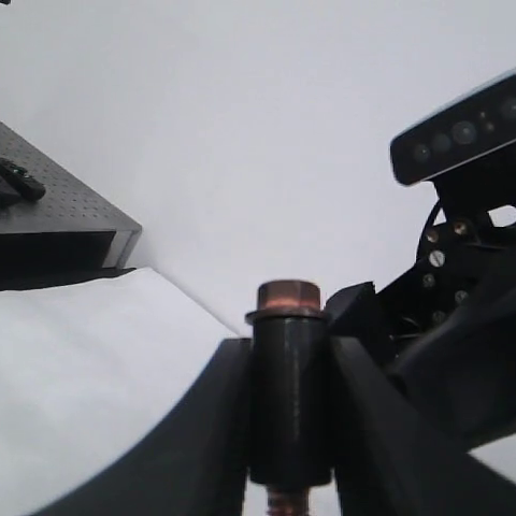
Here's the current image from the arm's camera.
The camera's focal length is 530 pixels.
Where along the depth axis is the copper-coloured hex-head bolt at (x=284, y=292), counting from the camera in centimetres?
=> Approximately 11.5 centimeters.
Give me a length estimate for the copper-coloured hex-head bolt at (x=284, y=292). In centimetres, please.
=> Approximately 1.4 centimeters.
